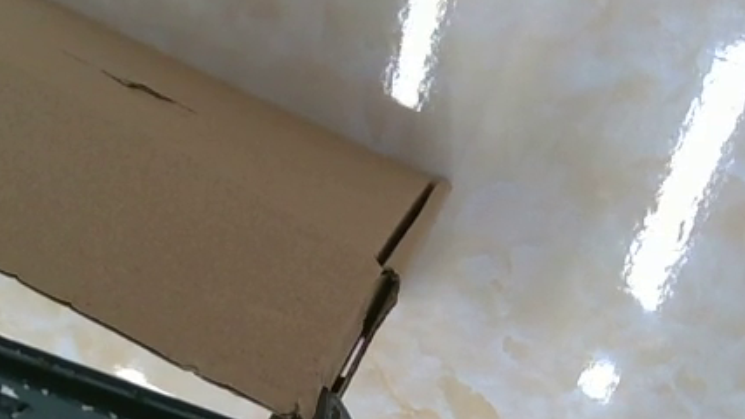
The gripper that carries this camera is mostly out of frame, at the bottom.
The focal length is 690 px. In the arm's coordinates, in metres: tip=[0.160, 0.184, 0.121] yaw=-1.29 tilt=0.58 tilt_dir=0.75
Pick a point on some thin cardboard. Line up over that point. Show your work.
Thin cardboard: pixel (215, 227)
Going straight down, the gripper lands at: (403, 263)
Gap right in the image ≈ -0.028 m
Gap up in the image ≈ 0.034 m
Image right, in the arm's axes = (cos(yaw), sin(yaw)) = (cos(-1.29), sin(-1.29)) = (0.277, -0.961)
Image up, in the arm's axes = (-sin(yaw), cos(yaw)) = (0.961, 0.277)
Move = gap right · image right + gap up · image up = -0.028 · (0.277, -0.961) + 0.034 · (0.961, 0.277) = (0.025, 0.036) m
Goal = tip + move = (0.160, 0.184) + (0.025, 0.036) = (0.185, 0.220) m
Length of the move = √(0.025² + 0.036²) = 0.044 m
Lined up before moving (within 0.02 m)? 0.044 ≥ 0.02, so no
